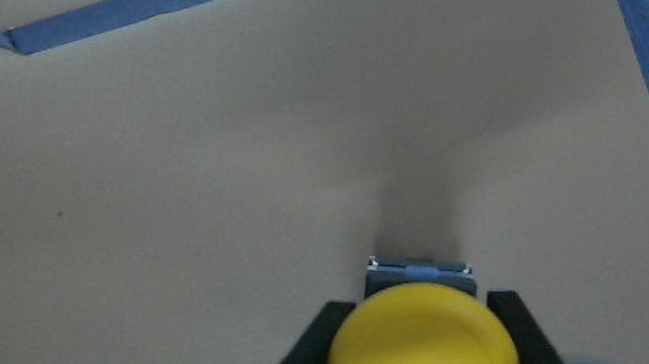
Query: How far are you from the yellow button at (423,356)? Measure from the fingertips.
Result: 28 millimeters
